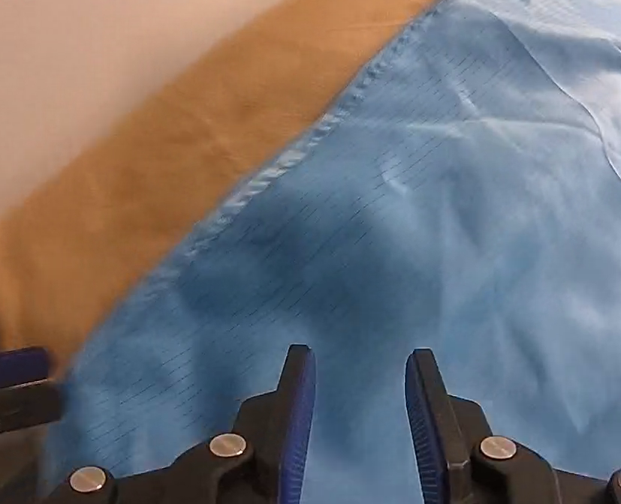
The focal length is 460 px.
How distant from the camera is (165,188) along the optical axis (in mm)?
252

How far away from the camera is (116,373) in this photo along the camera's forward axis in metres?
0.178

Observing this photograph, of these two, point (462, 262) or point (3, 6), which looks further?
point (3, 6)

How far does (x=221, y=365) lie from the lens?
0.175m

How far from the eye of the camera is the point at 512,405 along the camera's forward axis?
0.156 metres

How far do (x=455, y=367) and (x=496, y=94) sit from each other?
0.134m

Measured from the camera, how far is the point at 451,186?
18.7 centimetres

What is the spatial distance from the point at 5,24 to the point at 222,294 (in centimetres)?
23.8

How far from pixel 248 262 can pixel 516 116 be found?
14.2 cm

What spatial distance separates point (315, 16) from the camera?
289 millimetres

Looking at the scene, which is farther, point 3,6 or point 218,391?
point 3,6

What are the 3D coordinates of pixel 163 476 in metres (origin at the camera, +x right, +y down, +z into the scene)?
(-0.028, 0.041, 0.075)

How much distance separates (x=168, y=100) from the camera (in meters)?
0.288

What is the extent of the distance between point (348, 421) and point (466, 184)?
0.108 metres

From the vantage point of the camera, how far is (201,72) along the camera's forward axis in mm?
290

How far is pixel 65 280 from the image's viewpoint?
0.237 m

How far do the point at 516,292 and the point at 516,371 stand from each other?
0.032 metres

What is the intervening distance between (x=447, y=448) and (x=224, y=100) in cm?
24.8

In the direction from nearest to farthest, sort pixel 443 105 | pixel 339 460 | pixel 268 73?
pixel 339 460 < pixel 443 105 < pixel 268 73

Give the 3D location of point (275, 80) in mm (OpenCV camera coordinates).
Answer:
(-22, -104, 269)

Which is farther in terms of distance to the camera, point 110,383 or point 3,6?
point 3,6

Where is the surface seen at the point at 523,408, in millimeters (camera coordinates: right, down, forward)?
(79, 61, 156)

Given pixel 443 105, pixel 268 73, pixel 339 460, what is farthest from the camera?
pixel 268 73
